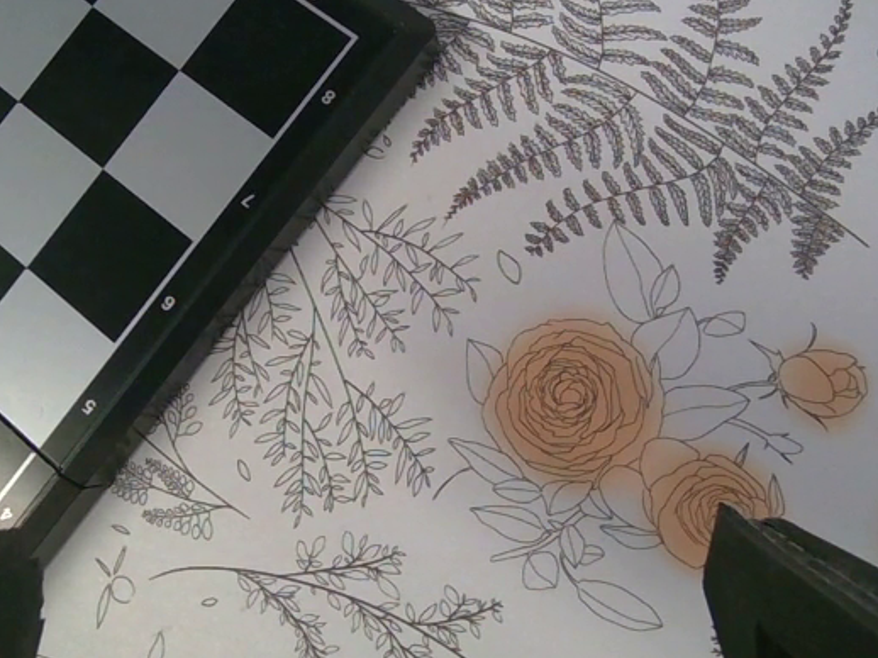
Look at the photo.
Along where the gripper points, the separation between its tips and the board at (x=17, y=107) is 119 millimetres.
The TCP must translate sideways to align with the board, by 98 millimetres to the left.
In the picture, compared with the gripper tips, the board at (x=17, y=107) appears higher.
